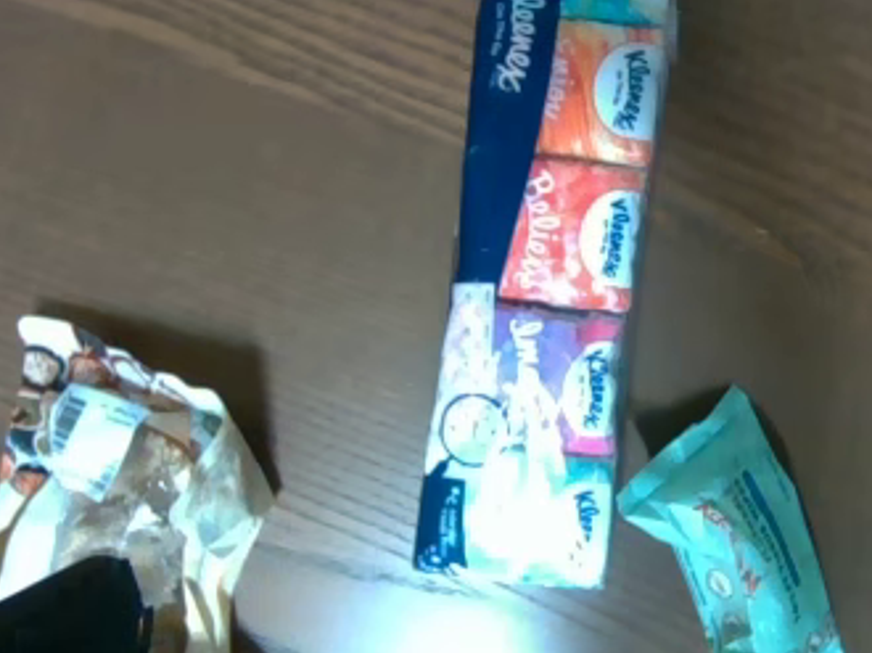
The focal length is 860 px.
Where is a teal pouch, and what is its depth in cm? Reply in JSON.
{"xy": [712, 498], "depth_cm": 33.1}
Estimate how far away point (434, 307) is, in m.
0.381
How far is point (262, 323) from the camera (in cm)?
38.0
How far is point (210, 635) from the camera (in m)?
0.367
